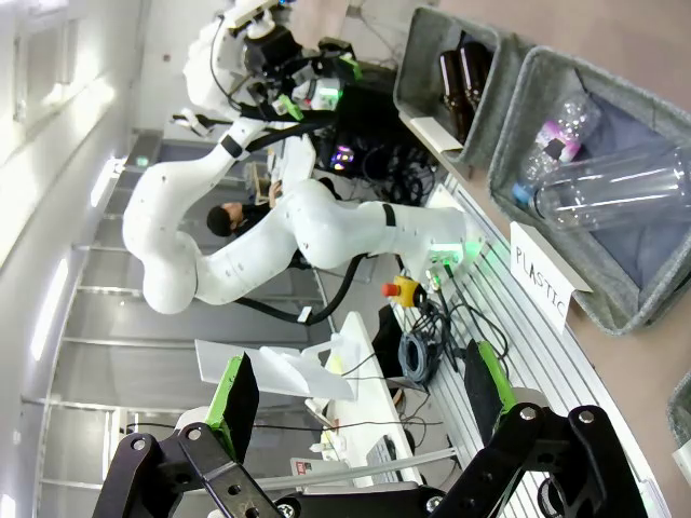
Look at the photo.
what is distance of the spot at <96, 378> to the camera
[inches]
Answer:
99.5in from the camera.
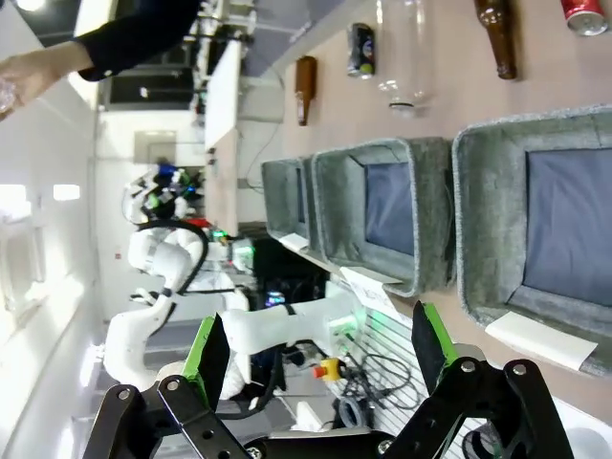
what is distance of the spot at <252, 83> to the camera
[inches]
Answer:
88.6in from the camera.
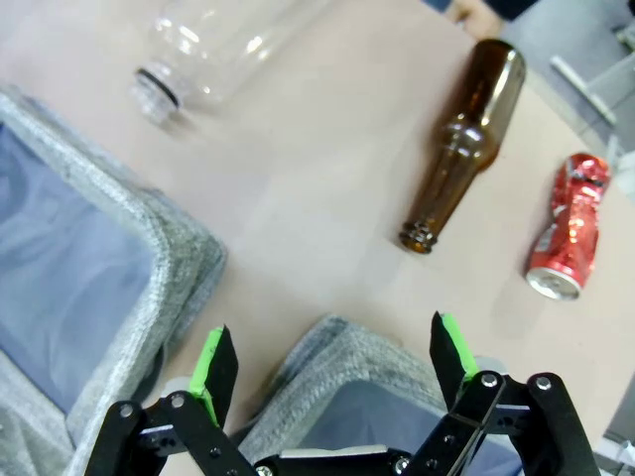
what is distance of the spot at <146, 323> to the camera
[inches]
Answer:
5.3in from the camera.
